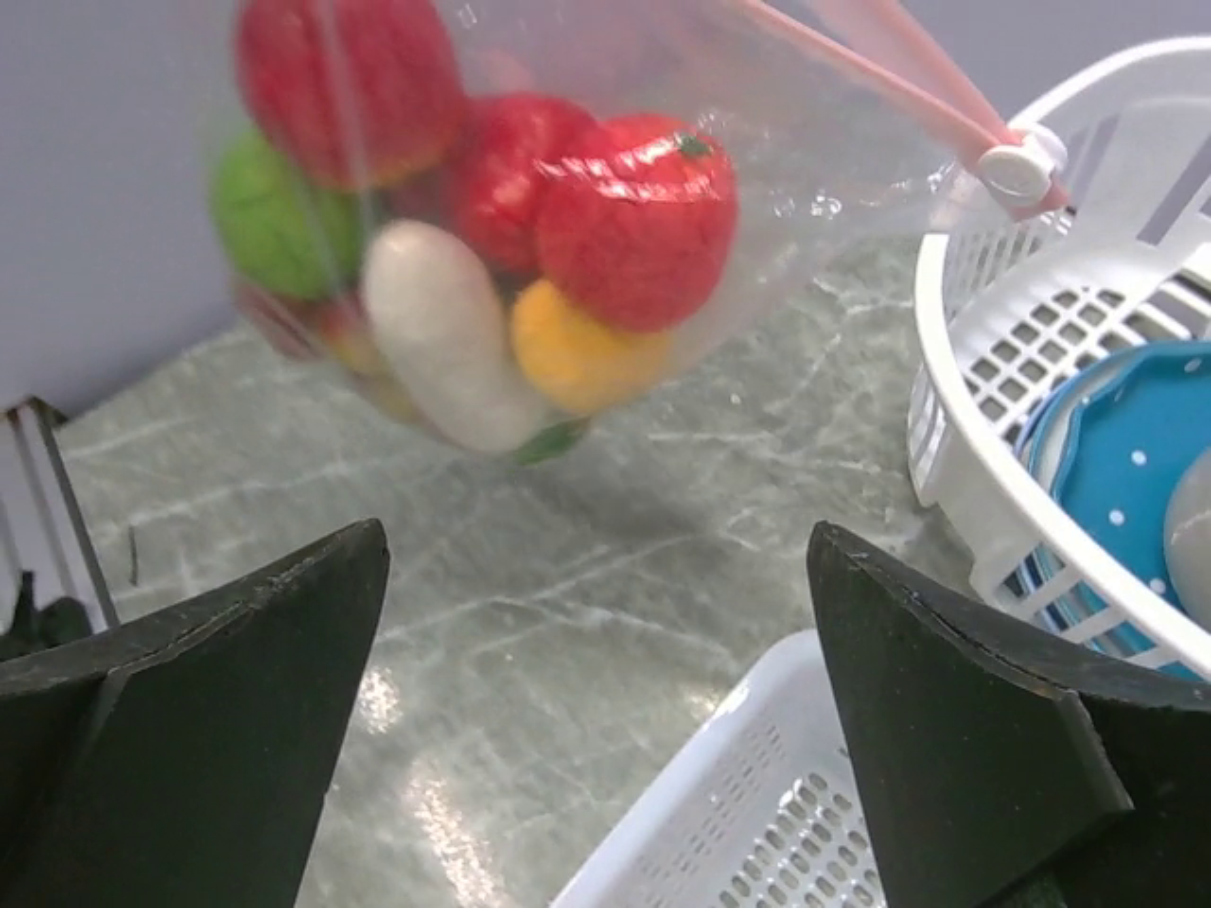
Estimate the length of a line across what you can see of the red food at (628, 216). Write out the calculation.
Real span ≈ 6.3 cm
Opposite edges: (551, 183), (725, 258)
Span in pixels = √((725 − 551)² + (258 − 183)²) = 189 px
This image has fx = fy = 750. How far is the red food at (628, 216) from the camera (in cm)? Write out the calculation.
Depth = focal length × real span / span in pixels = 750 × 6.3 / 189 = 25.0 cm
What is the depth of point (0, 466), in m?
0.573
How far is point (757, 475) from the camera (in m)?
0.494
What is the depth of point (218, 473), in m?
0.548
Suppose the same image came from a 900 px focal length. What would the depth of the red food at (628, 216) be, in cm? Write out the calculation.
Depth = focal length × real span / span in pixels = 900 × 6.3 / 189 = 30.0 cm
